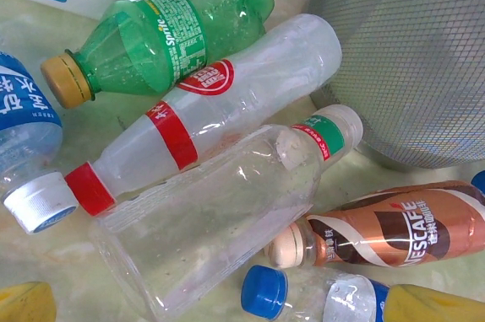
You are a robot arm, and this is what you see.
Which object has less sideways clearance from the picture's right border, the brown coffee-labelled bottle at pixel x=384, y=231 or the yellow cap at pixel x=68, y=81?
the brown coffee-labelled bottle
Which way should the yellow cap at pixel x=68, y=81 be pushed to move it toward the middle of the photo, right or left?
right
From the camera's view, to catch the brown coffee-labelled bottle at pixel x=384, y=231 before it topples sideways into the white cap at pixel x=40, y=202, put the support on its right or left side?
left
